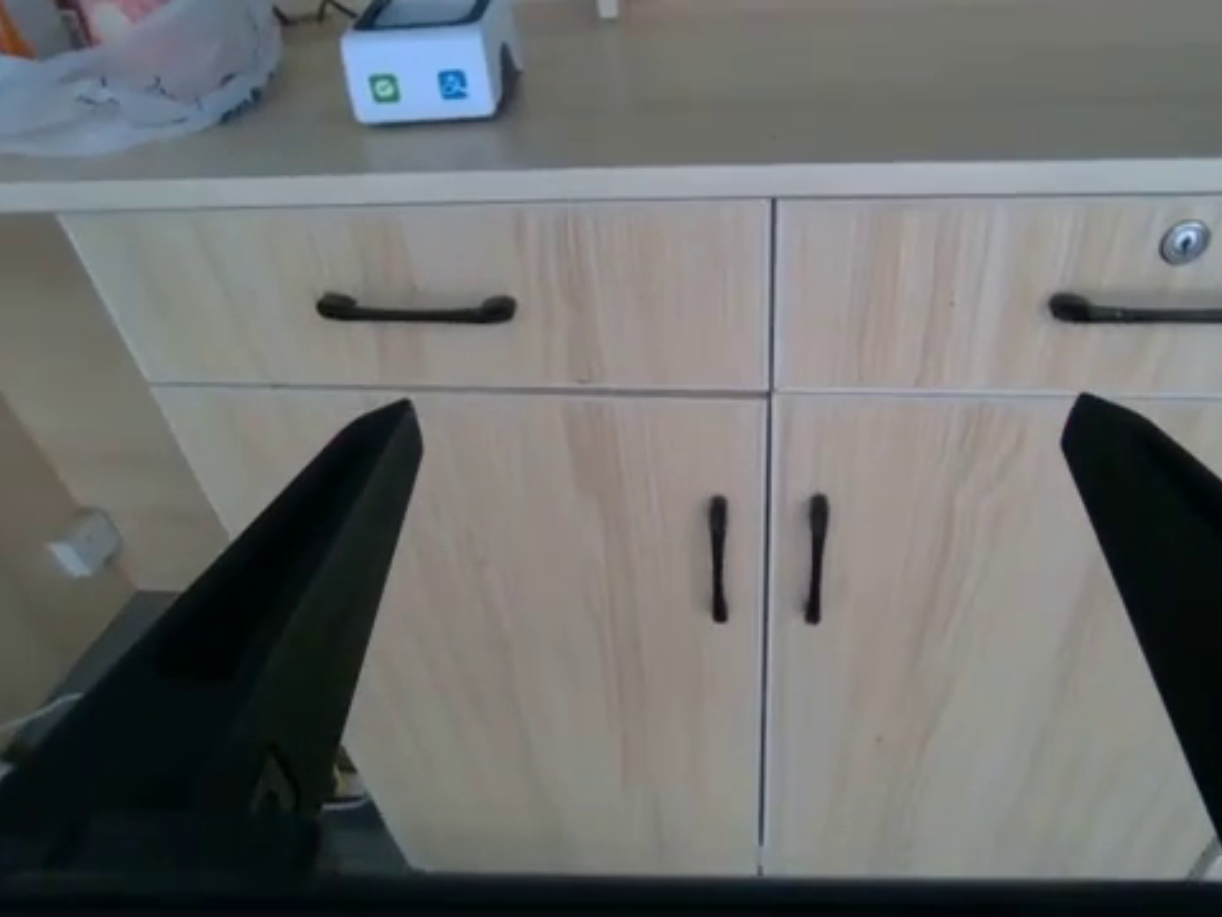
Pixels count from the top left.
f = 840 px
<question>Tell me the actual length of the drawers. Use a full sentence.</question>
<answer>The longest visible dimension of the drawers is 397 mm.</answer>
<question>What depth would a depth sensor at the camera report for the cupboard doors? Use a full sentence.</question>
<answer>From where the picture was taken, the cupboard doors is about 633 mm away.</answer>
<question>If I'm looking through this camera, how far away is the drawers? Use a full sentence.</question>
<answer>The drawers sits 481 mm from the camera.</answer>
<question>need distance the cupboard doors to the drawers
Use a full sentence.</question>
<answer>The drawers lies at a distance from the cupboard doors of about 438 mm.</answer>
